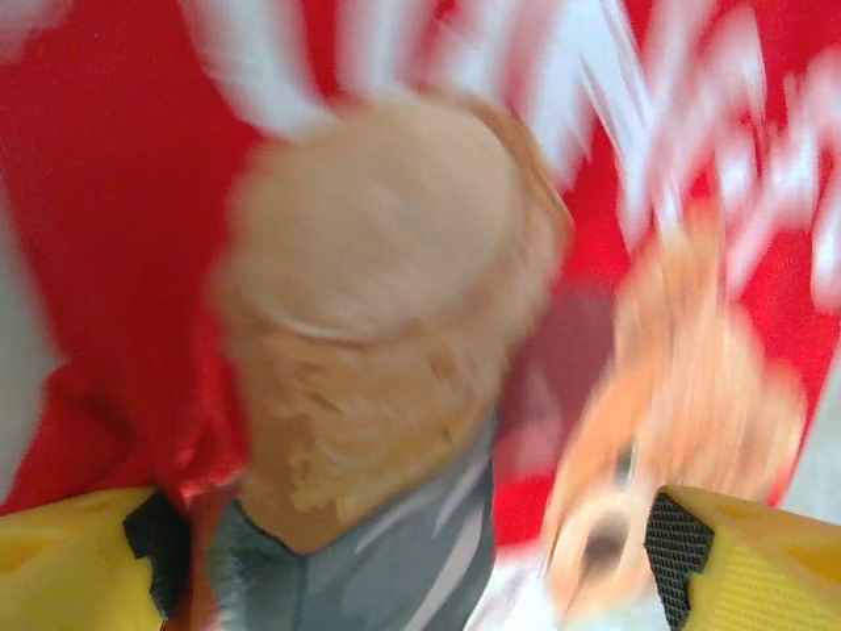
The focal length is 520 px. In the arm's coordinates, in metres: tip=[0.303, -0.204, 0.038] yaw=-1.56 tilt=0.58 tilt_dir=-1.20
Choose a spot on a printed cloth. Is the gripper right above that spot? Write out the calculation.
Printed cloth: pixel (120, 197)
Going straight down, the gripper lands at: (416, 508)
Error right in the image: about -0.039 m
Error up in the image: about 0.055 m
Image right, in the arm's axes = (cos(yaw), sin(yaw)) = (cos(-1.56), sin(-1.56)) = (0.011, -1.000)
Image up, in the arm's axes = (-sin(yaw), cos(yaw)) = (1.000, 0.011)
Move = error right * image right + error up * image up = -0.039 * (0.011, -1.000) + 0.055 * (1.000, 0.011) = (0.055, 0.040) m
Goal = tip + move = (0.303, -0.204) + (0.055, 0.040) = (0.358, -0.164) m
Length of the move = sqrt(0.055^2 + 0.040^2) = 0.068 m
Lined up (within 0.02 m)? 0.068 >= 0.02, so no
